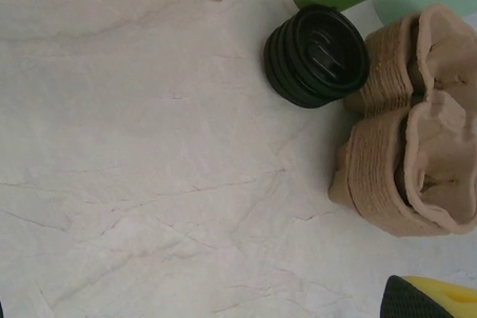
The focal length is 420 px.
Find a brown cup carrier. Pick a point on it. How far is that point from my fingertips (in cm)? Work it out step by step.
Where the fingertips would meet: pixel (191, 300), depth: about 9.3 cm
Brown cup carrier: pixel (412, 162), depth: about 32.8 cm
Forward = object depth - fingertip depth = 32.8 - 9.3 = 23.5 cm
Right of the fingertips: about 17.9 cm
Down from the fingertips: about -2.0 cm
Straight-line distance = sqrt(forward^2 + right^2 + down^2) = sqrt(23.5^2 + 17.9^2 + (-2.0)^2) = 29.6 cm
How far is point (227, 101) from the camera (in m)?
0.38
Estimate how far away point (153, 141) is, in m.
0.34
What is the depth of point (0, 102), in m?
0.29
